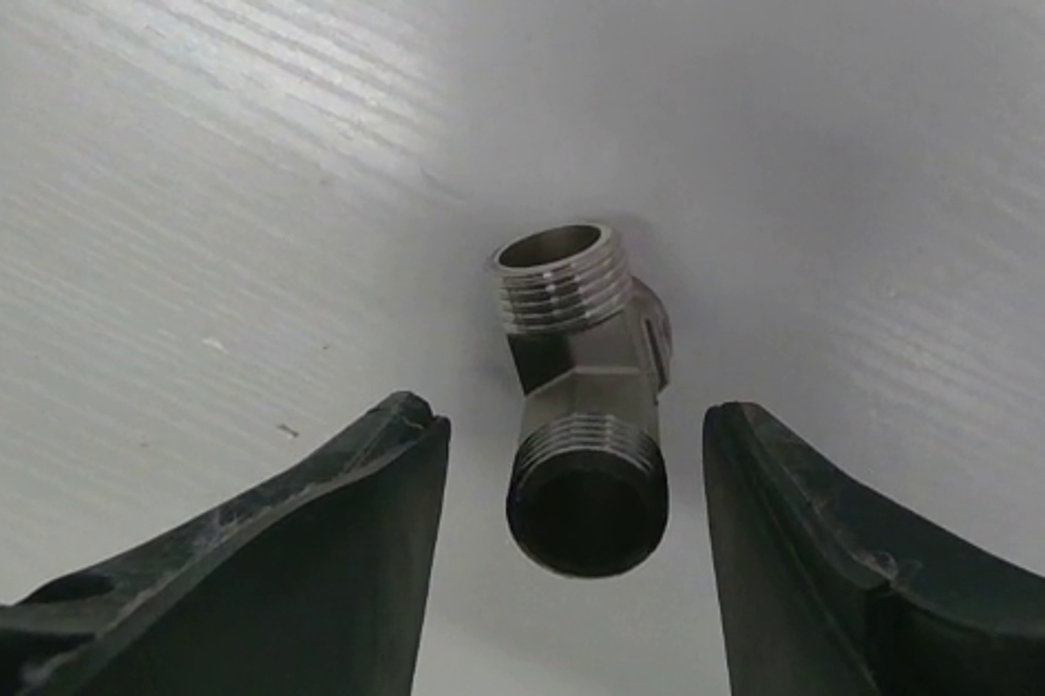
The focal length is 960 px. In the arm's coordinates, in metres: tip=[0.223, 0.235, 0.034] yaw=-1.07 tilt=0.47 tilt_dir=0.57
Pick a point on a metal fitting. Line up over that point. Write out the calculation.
Metal fitting: pixel (584, 317)
Spot straight below the gripper: (571, 408)
Gap right in the picture: about 0.003 m
Gap up in the picture: about 0.020 m
Picture right, in the arm's axes = (cos(yaw), sin(yaw)) = (cos(-1.07), sin(-1.07)) = (0.480, -0.877)
Picture up, in the arm's axes = (-sin(yaw), cos(yaw)) = (0.877, 0.480)
Move = gap right * picture right + gap up * picture up = 0.003 * (0.480, -0.877) + 0.020 * (0.877, 0.480) = (0.019, 0.007) m
Target = tip + move = (0.223, 0.235) + (0.019, 0.007) = (0.242, 0.242) m
Distance to move = sqrt(0.019^2 + 0.007^2) = 0.02025 m
Already lined up (within 0.02 m)? 0.02025 >= 0.02, so no
